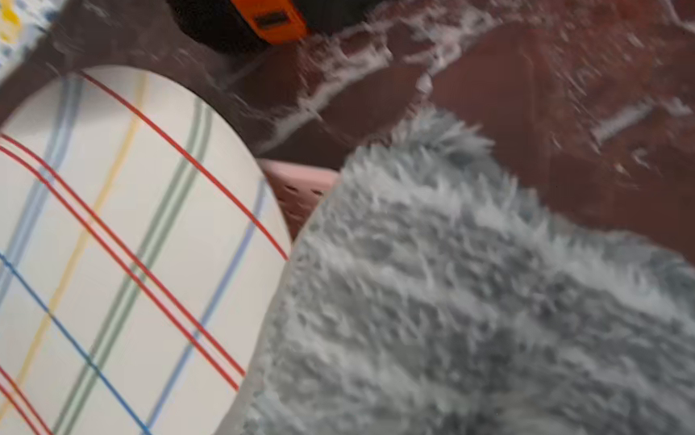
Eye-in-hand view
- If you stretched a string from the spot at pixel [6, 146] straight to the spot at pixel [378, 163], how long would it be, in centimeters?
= 29.9
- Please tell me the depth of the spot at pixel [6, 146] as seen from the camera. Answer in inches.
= 13.1
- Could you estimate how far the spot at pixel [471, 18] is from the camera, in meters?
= 0.347
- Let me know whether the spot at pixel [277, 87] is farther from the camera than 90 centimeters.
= No.
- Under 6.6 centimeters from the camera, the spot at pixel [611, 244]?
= No.
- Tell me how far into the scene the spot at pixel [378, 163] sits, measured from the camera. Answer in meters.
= 0.117
